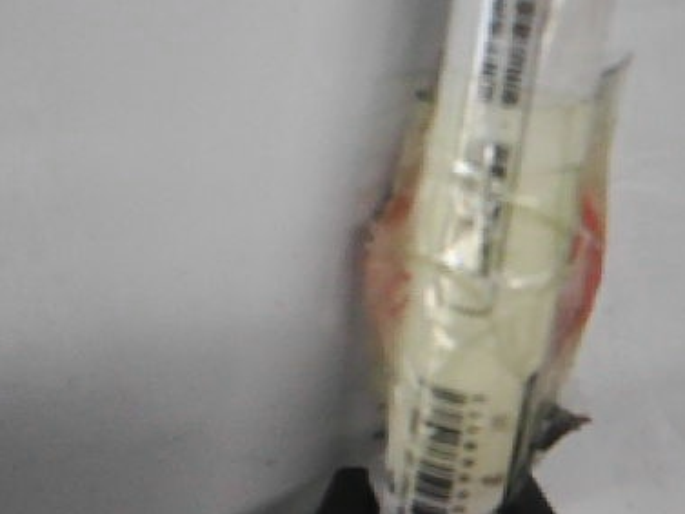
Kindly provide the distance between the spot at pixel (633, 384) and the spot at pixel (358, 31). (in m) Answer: 0.065 metres
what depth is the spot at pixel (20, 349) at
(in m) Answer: 0.106 metres
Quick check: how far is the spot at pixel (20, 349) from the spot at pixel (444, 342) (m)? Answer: 0.049 metres
